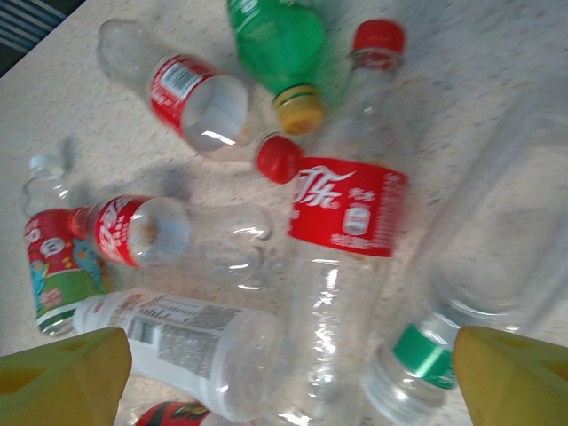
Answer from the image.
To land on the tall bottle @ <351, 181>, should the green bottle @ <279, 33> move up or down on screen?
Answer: down
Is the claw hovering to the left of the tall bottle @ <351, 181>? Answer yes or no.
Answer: yes
